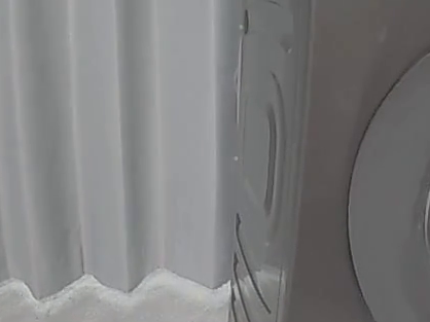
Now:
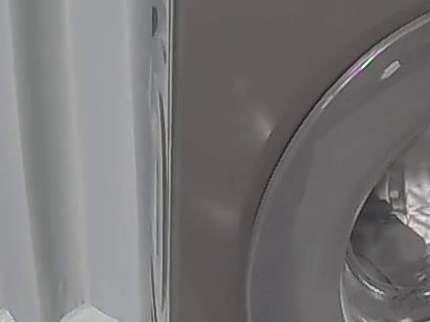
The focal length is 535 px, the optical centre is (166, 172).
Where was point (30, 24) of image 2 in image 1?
[129, 22]
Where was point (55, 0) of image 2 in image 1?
[148, 3]
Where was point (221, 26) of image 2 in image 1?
[339, 24]
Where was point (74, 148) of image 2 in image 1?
[161, 129]
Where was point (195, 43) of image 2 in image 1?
[322, 35]
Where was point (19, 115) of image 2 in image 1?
[118, 99]
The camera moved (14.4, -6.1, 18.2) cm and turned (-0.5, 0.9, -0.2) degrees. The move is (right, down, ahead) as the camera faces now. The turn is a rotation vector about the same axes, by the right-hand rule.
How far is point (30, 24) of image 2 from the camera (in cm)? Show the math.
Match in image 1: (129, 22)
Lens distortion: too large to triangulate
Depth by eye ≈ 89.0 cm
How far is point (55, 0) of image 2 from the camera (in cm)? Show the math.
Match in image 1: (148, 3)
Lens distortion: too large to triangulate
Depth by eye ≈ 91.0 cm
